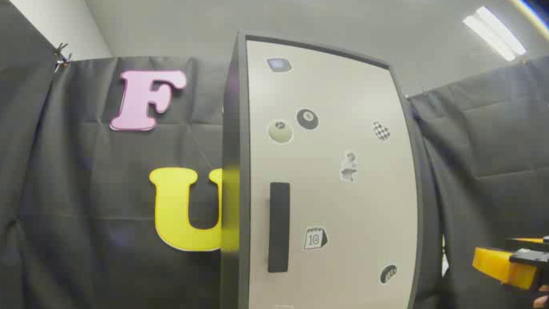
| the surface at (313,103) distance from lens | 0.488 meters. |
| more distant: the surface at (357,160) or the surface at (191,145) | The surface at (191,145). |
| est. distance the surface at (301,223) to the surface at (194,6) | 2.636 meters. |
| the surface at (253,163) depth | 0.410 meters. |
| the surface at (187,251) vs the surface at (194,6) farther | The surface at (194,6). |
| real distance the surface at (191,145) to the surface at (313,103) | 0.610 meters. |
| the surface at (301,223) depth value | 0.402 meters. |
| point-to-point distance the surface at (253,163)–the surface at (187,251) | 0.549 meters. |
